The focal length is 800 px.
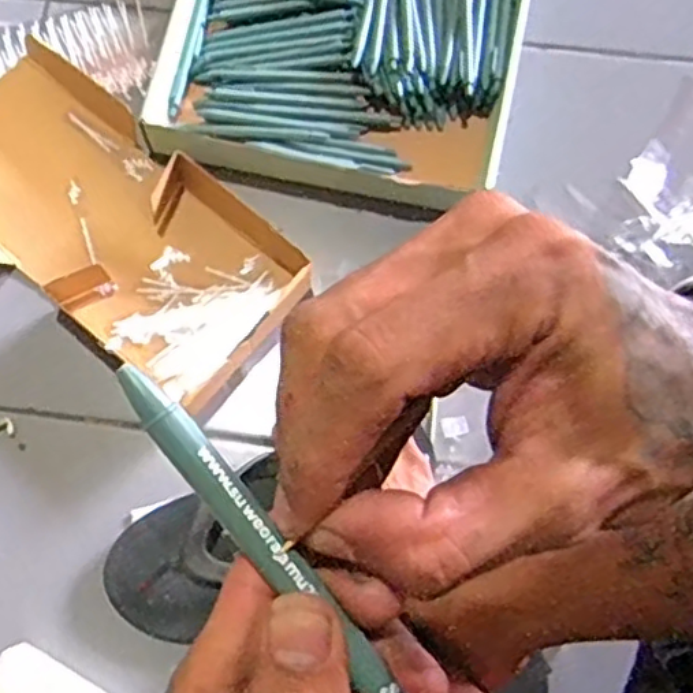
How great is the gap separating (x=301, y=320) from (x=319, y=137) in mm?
546

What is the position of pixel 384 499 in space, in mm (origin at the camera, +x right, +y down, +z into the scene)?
(8, 35, 186)

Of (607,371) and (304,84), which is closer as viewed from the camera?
(607,371)

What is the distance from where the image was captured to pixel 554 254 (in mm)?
174

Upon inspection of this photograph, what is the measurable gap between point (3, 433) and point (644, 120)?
2.055 ft

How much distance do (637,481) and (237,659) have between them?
103 millimetres

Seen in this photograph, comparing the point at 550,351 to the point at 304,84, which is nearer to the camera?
the point at 550,351

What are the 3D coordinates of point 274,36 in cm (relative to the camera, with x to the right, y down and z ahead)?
(-6.8, -28.4, 72.2)

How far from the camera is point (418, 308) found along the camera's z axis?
0.171 meters

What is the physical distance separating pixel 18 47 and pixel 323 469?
702 millimetres

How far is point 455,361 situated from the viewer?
17.3 cm

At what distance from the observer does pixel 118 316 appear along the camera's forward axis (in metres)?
0.669

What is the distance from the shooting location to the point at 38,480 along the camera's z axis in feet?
2.115

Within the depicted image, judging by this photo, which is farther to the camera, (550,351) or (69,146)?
(69,146)

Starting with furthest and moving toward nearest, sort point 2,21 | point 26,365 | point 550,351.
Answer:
1. point 2,21
2. point 26,365
3. point 550,351

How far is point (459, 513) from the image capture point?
18.3 cm

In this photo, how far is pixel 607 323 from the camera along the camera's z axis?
0.596 ft

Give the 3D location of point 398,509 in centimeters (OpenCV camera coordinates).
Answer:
(1.1, 3.7, 18.4)

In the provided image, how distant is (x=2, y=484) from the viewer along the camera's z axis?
0.638 metres

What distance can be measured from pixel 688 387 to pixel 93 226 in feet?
1.928

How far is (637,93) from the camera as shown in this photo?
2.436ft

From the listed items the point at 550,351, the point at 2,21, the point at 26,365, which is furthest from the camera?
the point at 2,21

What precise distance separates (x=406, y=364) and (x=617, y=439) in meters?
0.054
